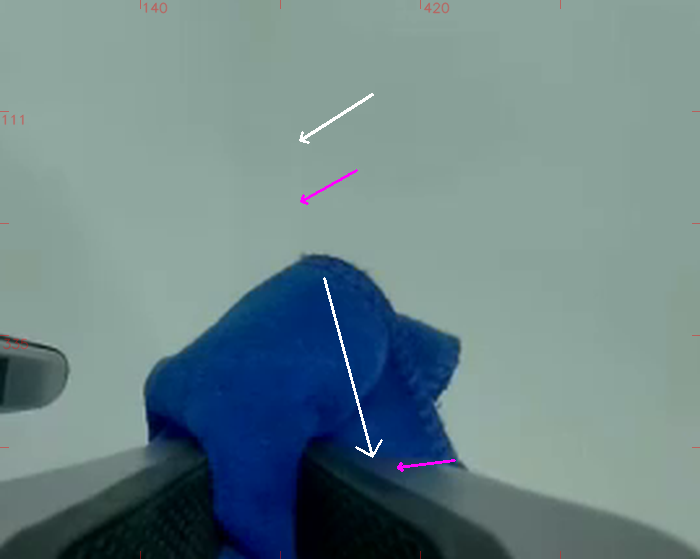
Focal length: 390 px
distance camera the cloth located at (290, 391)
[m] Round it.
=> about 0.10 m
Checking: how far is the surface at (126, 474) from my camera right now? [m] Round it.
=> about 0.07 m
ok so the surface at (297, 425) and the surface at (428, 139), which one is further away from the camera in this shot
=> the surface at (428, 139)
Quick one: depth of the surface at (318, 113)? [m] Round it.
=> about 0.73 m
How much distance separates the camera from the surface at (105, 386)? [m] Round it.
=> about 0.61 m
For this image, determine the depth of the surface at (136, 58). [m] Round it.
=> about 0.61 m
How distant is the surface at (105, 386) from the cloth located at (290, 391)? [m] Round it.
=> about 0.69 m
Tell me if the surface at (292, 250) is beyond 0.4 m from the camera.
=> yes
